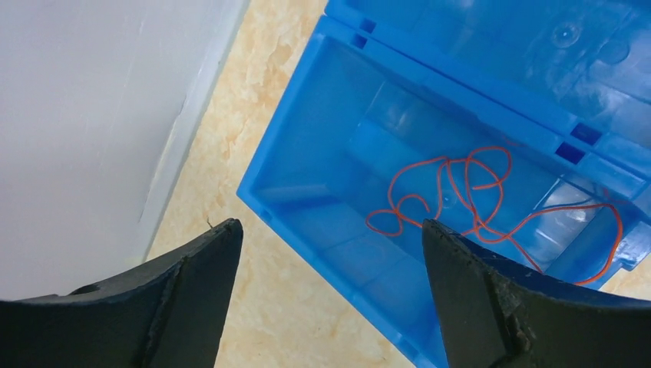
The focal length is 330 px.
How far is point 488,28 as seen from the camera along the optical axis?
0.270 metres

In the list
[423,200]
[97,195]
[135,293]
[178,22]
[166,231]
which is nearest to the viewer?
[135,293]

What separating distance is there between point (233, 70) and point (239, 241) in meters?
0.335

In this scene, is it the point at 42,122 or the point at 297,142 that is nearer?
the point at 297,142

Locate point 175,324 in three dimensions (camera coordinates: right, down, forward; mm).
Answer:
(-41, 37, 86)

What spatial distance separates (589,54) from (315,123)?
0.683 feet

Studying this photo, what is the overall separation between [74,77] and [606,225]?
491mm

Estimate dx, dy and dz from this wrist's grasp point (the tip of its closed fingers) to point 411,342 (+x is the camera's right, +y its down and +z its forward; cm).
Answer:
(4.9, 7.7, 5.1)

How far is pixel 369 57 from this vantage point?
0.208 m

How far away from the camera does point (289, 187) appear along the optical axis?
0.295m

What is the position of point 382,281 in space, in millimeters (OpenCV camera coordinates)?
(38, 72, 243)

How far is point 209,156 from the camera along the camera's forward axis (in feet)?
1.473

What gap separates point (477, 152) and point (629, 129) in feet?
0.322

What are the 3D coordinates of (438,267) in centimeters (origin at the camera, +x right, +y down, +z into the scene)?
(4.0, 3.1, 12.4)

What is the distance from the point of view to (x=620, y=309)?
0.046 metres

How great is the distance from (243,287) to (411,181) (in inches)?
10.20

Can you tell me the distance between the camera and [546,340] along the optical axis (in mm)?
61

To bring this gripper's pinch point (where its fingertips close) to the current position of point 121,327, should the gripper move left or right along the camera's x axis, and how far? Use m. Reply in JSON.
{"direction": "left", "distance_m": 0.041}

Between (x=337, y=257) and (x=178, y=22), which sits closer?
(x=337, y=257)

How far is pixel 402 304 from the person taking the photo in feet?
0.755

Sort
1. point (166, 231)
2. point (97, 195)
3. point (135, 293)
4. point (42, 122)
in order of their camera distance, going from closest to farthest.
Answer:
1. point (135, 293)
2. point (42, 122)
3. point (97, 195)
4. point (166, 231)

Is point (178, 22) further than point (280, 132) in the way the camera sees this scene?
Yes

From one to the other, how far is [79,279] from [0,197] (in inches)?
7.41

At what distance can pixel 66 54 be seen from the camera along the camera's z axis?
0.331m

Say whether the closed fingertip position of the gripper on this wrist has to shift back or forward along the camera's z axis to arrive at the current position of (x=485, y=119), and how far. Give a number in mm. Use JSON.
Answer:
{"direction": "forward", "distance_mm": 26}

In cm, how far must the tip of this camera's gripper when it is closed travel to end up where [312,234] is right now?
10.8

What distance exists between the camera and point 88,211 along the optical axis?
0.448 meters
